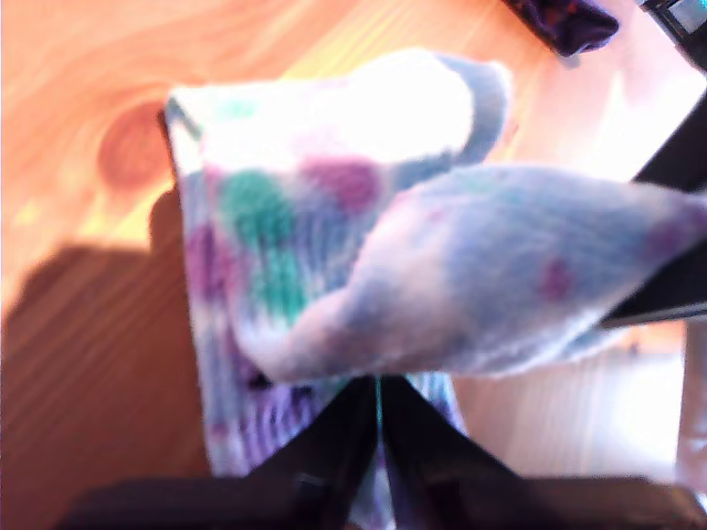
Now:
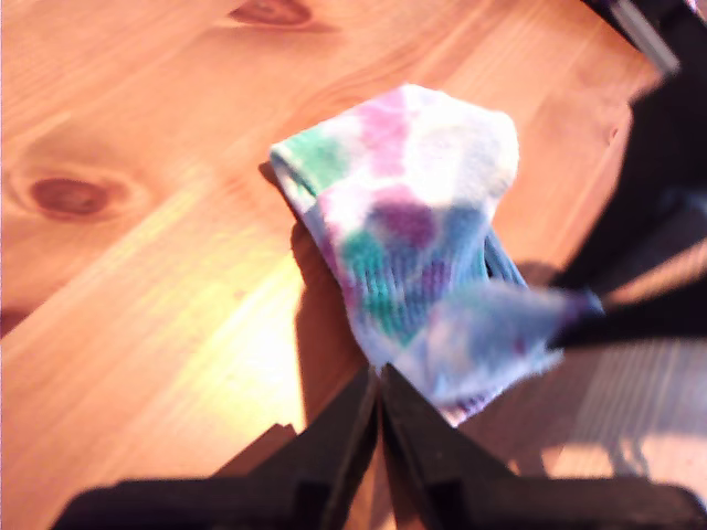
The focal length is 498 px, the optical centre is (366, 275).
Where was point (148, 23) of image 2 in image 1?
out of view
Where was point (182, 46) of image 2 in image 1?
out of view
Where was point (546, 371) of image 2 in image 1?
hidden
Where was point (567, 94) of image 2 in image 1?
hidden
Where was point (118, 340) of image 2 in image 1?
out of view
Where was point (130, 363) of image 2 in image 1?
out of view
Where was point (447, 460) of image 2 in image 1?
on the gripper
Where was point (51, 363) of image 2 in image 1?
out of view
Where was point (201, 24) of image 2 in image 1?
out of view
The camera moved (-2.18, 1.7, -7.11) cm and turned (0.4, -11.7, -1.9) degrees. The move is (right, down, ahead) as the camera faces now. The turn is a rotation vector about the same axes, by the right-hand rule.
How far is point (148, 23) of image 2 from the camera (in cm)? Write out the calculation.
In image 1: out of view, so can't triangulate
Depth by eye ≈ 21.1 cm
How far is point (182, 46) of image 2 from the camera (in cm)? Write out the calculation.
In image 1: out of view, so can't triangulate
Depth by eye ≈ 21.4 cm
